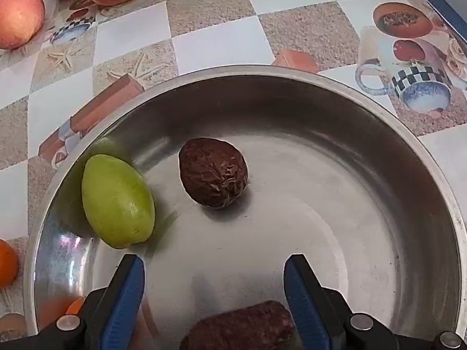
To bring the metal bowl seen at (x=343, y=187) to the horizontal middle of the image, push it to the left.
The displacement taking the dark fruit seen at (x=211, y=166) to the metal bowl seen at (x=343, y=187), expressed in the camera's left/right, up/down and forward/back, is 7.3 cm to the right, 1.1 cm down and 0.7 cm forward.
Which way the dark fruit seen at (x=211, y=166) moves to reach the green pear seen at (x=119, y=208), left or right in the image: left.
